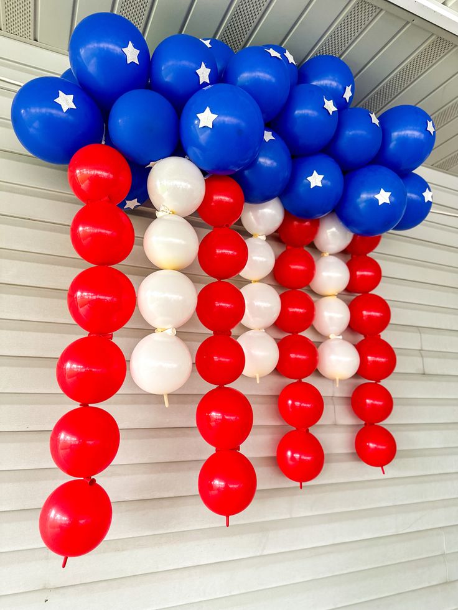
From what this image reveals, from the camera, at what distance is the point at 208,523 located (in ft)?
4.74

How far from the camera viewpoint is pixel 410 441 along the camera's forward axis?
1.96m

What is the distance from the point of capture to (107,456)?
1093 mm

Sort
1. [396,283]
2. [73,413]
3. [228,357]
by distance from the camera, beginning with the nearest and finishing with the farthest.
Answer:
[73,413] → [228,357] → [396,283]

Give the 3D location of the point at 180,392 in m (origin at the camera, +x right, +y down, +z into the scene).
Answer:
(-0.18, 0.32, 1.49)

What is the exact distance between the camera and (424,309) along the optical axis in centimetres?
222

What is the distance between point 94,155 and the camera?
1.17m

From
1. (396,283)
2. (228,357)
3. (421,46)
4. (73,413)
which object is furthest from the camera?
(396,283)

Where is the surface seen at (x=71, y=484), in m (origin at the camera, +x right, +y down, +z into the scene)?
(-0.43, 0.49, 1.08)

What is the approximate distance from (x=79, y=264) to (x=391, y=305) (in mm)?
1571

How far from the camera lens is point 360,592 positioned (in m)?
1.67

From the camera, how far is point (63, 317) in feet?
4.53

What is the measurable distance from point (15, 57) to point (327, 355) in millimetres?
1676

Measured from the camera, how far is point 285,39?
1650 millimetres

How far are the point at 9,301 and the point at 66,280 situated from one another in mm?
193

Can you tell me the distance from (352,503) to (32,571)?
1.25 meters

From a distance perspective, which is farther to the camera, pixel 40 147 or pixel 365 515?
pixel 365 515

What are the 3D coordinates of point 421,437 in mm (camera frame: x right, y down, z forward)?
(965, 664, 2002)

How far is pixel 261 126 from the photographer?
1255mm

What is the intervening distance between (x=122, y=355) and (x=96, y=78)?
33.8 inches

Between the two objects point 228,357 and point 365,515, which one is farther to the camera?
point 365,515

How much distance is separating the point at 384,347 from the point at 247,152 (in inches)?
41.9
